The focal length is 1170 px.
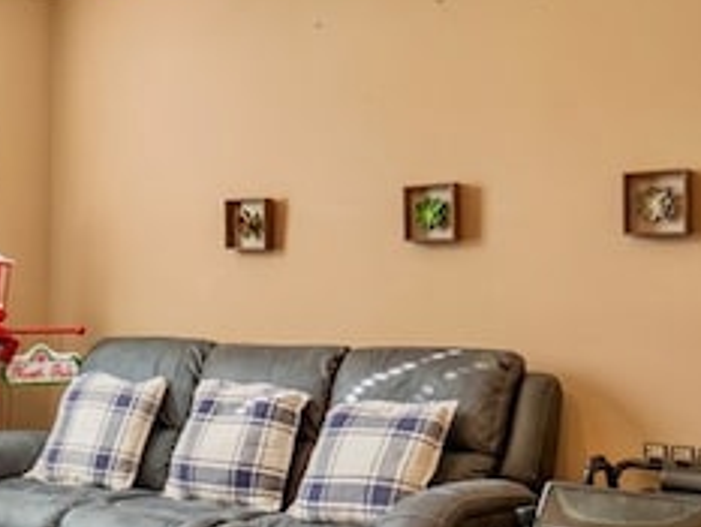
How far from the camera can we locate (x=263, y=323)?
4.68 meters

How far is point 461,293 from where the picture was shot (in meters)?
4.22

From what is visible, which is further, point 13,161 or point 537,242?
point 13,161

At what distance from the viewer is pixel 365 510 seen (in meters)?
3.62

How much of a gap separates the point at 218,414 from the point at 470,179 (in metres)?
1.23

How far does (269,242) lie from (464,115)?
94 cm

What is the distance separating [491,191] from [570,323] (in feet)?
1.79

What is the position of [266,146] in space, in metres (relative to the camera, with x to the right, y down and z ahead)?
(-0.34, -0.46, 4.70)

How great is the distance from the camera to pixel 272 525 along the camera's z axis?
3.56 metres

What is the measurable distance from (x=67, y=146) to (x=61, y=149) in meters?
0.04

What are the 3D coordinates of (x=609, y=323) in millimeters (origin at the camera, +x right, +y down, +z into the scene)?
(851, 204, 3913)

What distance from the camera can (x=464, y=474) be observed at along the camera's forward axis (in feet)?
12.3

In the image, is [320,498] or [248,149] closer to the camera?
[320,498]

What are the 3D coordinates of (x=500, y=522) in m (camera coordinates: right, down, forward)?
(0.43, 0.74, 3.34)

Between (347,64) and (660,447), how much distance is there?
183cm

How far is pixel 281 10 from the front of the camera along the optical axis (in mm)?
4701

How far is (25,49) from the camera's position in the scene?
5317mm

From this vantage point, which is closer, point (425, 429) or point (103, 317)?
point (425, 429)

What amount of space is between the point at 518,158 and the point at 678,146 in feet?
1.80

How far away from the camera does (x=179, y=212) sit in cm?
495

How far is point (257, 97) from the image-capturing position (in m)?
4.74
